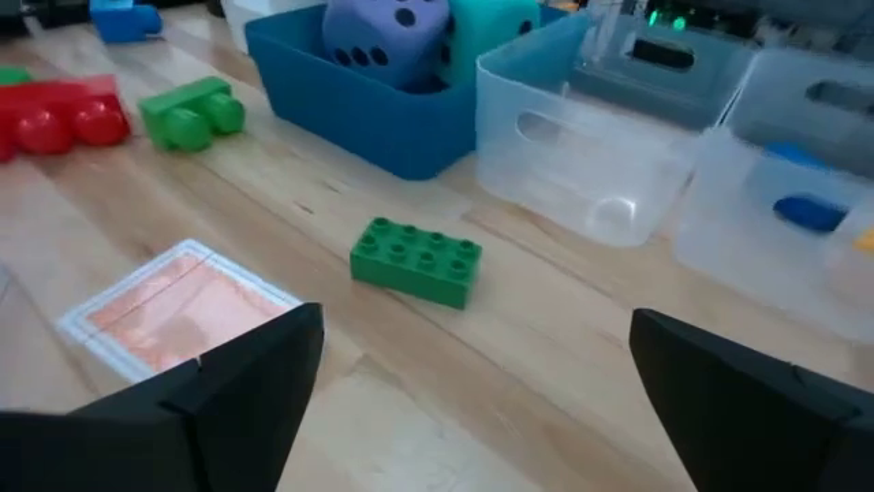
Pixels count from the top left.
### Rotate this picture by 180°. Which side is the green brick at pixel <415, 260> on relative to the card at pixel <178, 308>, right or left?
left

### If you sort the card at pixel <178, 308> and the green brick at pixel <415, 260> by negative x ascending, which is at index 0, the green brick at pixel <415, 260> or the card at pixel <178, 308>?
the green brick

